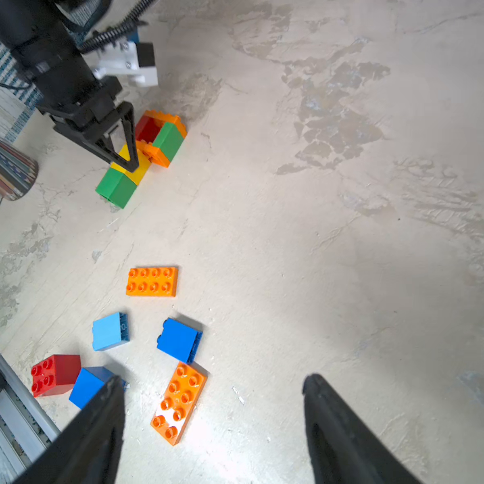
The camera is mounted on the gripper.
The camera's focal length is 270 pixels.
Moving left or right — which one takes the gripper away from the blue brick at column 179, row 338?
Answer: Right.
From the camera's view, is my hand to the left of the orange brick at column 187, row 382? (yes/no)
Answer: No.
